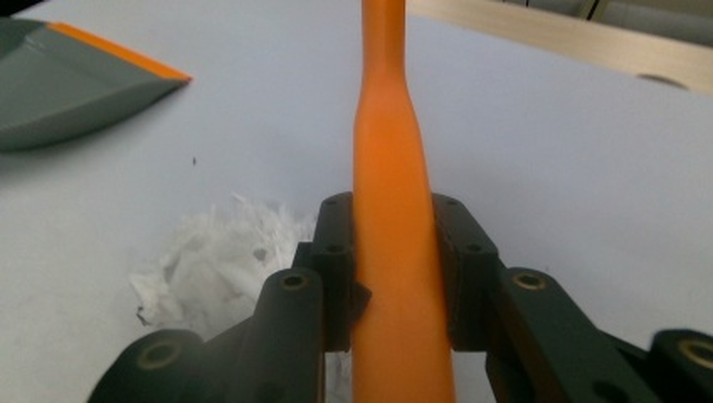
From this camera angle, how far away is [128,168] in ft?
0.749

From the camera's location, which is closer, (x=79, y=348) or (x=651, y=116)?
(x=79, y=348)

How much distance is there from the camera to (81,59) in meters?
0.294

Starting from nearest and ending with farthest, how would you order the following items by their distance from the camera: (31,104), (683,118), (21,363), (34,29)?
(21,363) < (683,118) < (31,104) < (34,29)

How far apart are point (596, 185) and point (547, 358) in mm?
189

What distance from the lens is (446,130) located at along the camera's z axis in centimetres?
23.4

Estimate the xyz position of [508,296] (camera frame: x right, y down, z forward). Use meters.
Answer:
(0.027, 0.017, 0.065)

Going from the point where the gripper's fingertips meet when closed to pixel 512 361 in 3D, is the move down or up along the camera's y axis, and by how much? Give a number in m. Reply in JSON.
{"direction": "down", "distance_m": 0.022}

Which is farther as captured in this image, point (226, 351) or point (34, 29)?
point (34, 29)

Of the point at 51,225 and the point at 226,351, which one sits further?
the point at 51,225

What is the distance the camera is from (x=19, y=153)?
0.241 meters

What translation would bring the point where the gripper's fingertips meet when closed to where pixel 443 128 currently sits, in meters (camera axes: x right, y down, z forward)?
(0.047, -0.053, 0.122)

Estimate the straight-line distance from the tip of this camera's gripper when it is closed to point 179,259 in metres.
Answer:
0.121

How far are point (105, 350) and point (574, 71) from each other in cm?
33.1

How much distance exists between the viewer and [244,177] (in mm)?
219

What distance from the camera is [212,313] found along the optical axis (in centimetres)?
16.8

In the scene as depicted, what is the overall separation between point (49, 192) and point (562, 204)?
29.8 cm

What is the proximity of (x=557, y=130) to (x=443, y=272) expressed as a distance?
0.189 meters

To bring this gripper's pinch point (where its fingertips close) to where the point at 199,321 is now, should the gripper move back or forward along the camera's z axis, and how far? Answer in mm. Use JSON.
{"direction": "forward", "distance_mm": 54}

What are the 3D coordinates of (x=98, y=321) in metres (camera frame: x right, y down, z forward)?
(-0.121, 0.057, 0.170)

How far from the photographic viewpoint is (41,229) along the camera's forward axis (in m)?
0.204

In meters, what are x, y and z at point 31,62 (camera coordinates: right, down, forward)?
(-0.268, -0.114, 0.299)

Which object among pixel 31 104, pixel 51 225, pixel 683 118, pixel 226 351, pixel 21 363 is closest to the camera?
pixel 226 351

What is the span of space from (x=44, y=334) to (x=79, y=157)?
0.391 feet

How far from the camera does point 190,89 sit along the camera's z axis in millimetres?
273

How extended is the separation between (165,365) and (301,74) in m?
0.252

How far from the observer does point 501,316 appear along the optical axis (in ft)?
0.219
